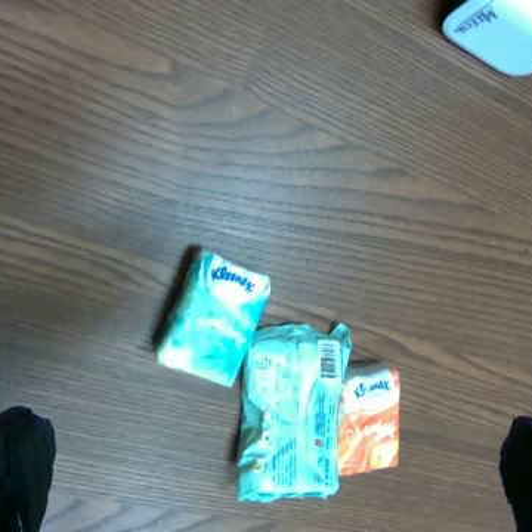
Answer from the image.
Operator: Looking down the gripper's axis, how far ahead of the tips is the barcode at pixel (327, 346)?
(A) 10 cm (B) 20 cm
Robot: (B)
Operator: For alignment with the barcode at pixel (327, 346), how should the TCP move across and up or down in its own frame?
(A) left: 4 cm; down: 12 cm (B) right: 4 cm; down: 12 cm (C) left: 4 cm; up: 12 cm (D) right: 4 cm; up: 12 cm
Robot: (B)
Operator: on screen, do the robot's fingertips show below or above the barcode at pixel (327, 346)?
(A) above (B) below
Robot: (B)
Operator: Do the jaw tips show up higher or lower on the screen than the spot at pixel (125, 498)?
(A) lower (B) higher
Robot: (B)
